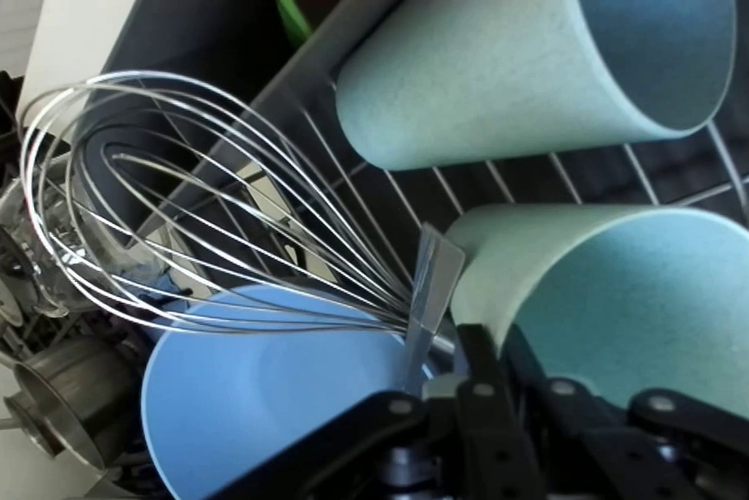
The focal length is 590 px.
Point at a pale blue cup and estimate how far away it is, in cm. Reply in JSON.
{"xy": [481, 79], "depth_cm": 17.8}
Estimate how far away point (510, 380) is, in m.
0.14
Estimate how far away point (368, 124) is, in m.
0.24
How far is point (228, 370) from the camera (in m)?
0.36
